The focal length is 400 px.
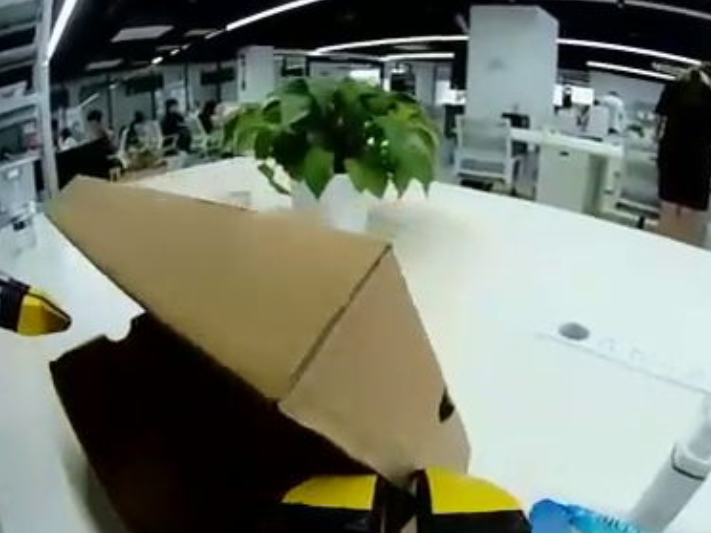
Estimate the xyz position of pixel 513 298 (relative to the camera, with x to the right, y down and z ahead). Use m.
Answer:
(0.215, 0.045, 0.524)

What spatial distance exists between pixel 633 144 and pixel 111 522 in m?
3.315

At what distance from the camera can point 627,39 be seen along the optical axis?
4302mm

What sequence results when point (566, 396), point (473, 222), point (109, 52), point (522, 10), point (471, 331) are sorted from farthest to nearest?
point (109, 52) > point (522, 10) > point (473, 222) > point (471, 331) > point (566, 396)

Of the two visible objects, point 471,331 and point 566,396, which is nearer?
point 566,396

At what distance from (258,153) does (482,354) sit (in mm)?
469

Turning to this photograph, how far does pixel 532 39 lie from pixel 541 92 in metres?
0.789

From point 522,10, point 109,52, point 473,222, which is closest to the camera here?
point 473,222

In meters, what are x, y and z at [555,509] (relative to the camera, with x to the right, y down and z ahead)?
(0.119, 0.150, 0.194)

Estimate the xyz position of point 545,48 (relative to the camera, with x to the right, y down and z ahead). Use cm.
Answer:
(253.3, -305.5, 454.6)

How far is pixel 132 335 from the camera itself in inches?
12.47

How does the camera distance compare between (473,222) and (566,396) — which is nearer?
(566,396)

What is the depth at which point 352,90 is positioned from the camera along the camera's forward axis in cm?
60.4

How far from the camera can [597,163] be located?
2689 mm

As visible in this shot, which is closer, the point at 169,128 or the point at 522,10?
the point at 522,10

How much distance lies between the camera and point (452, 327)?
0.467 meters

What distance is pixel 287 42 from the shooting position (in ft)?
19.003

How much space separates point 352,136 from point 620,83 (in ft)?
20.812

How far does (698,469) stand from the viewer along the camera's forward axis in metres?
0.147

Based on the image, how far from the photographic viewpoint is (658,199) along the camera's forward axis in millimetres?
2289

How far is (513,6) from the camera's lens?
4415mm

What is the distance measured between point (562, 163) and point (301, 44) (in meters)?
4.831

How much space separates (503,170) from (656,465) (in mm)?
3127
